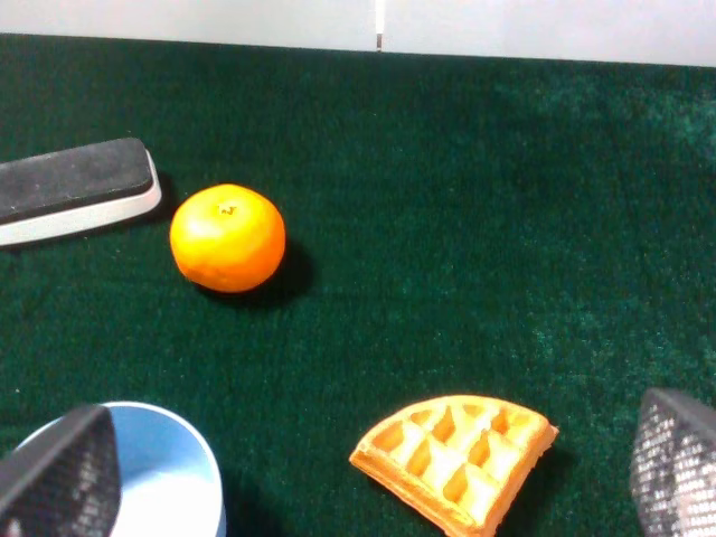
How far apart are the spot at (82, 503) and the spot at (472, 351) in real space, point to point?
The distance is about 35.5 centimeters.

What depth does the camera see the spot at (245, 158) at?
It's about 55.3 centimeters away.

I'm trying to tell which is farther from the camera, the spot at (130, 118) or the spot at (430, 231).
My answer is the spot at (130, 118).

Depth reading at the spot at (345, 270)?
It's roughly 47.9 centimeters from the lens.

